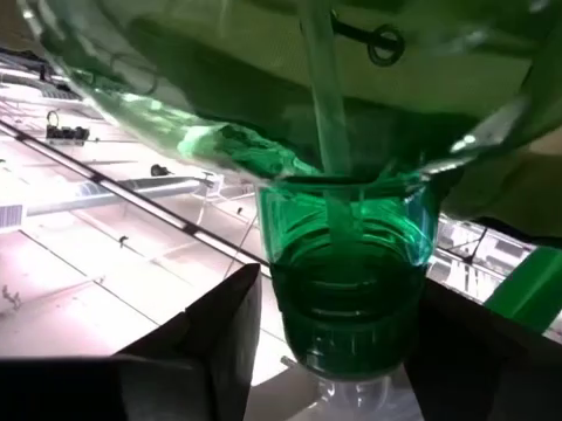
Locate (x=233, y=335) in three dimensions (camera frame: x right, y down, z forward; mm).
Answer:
(-9, 24, 74)

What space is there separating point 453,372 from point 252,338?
0.148ft

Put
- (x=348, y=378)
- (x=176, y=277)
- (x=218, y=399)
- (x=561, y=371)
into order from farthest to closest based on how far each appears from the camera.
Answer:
(x=176, y=277)
(x=348, y=378)
(x=218, y=399)
(x=561, y=371)

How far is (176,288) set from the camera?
363.8 centimetres

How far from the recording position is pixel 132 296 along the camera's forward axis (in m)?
3.524

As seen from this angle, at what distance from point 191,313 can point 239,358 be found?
0.048 ft

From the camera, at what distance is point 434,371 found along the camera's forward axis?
78mm

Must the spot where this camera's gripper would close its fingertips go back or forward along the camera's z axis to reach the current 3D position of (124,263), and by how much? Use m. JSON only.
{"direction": "forward", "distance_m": 3.652}

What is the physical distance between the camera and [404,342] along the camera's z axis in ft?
0.282

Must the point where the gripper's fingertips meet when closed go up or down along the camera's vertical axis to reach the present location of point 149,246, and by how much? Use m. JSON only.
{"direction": "down", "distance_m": 0.344}

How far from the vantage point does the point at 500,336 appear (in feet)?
0.210

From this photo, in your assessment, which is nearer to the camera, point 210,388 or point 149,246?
point 210,388

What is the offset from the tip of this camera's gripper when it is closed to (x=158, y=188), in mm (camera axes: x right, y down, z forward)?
(-1320, -251, 3982)

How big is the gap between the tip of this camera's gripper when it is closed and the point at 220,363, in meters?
0.049

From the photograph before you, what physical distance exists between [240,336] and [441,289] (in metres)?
0.047

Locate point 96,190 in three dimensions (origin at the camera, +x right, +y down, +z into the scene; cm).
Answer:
(-193.8, -21.5, 402.5)

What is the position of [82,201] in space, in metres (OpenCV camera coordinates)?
(-2.064, -0.091, 3.983)

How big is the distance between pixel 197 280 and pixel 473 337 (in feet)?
12.429

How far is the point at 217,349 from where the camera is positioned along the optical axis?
0.064m

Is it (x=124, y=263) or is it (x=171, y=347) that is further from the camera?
(x=124, y=263)

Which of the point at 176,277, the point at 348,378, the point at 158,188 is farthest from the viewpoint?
the point at 158,188

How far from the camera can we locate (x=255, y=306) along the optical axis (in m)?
0.093

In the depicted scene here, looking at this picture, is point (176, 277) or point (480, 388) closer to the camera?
point (480, 388)

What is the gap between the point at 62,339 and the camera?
9.656 feet

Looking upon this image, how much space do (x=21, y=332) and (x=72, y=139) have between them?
2522 millimetres

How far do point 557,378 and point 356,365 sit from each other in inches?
1.80

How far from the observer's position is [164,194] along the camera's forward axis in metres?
4.164
